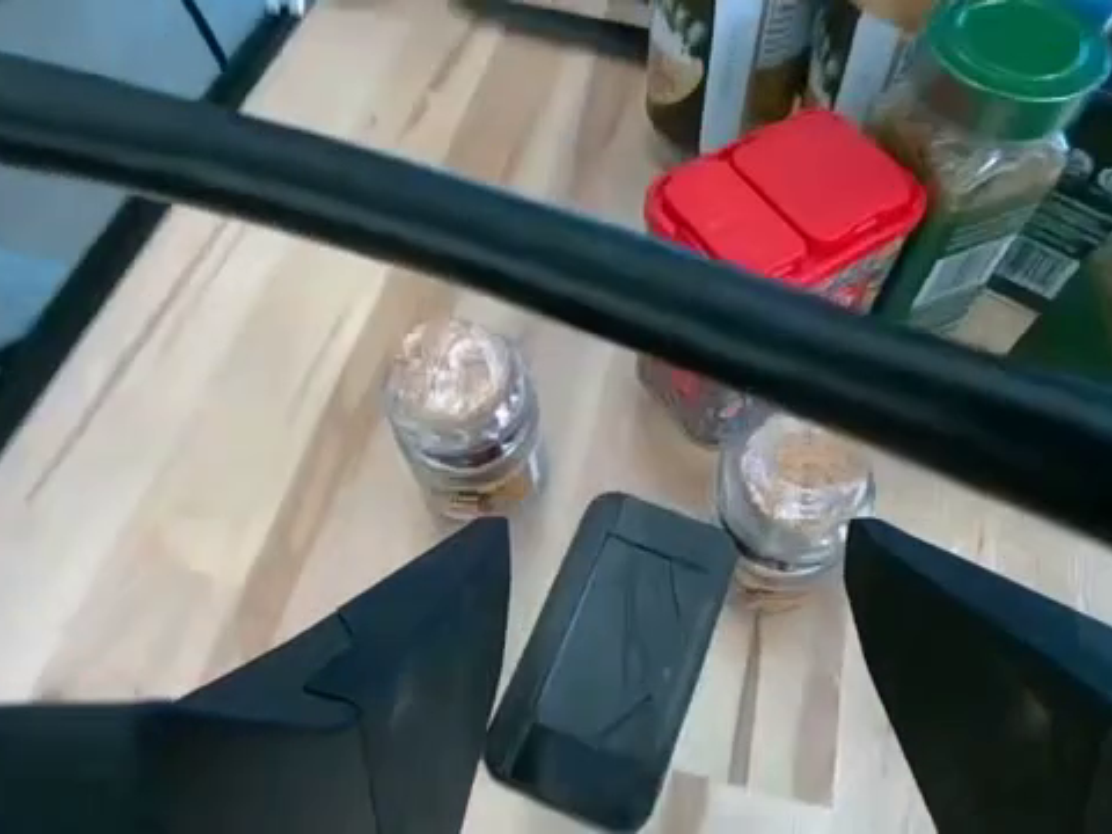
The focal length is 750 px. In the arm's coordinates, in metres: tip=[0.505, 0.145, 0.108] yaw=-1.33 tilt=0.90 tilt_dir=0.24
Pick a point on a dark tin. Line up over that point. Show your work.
Dark tin: at (617, 631)
Going straight down, the gripper lands at: (670, 613)
Error right in the image: about -0.010 m
Error up in the image: about -0.003 m
Image right, in the arm's axes = (cos(yaw), sin(yaw)) = (cos(-1.33), sin(-1.33)) = (0.238, -0.971)
Image up, in the arm's axes = (-sin(yaw), cos(yaw)) = (0.971, 0.238)
Move = error right * image right + error up * image up = -0.010 * (0.238, -0.971) + (-0.003) * (0.971, 0.238) = (-0.005, 0.009) m
Target = tip + move = (0.505, 0.145) + (-0.005, 0.009) = (0.500, 0.154) m
Distance to move = sqrt((-0.005)^2 + 0.009^2) = 0.010 m
Lined up already (within 0.02 m)? 0.010 < 0.02, so yes
